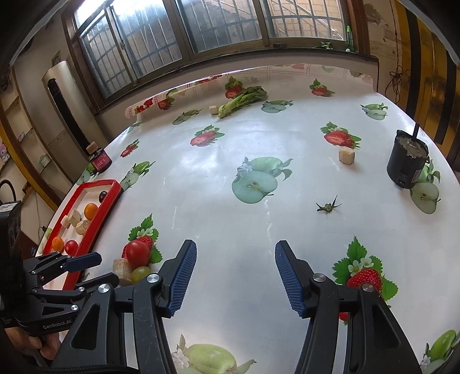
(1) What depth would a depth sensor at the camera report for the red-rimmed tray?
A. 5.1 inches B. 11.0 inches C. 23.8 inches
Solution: B
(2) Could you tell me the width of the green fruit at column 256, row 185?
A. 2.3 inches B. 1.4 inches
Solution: A
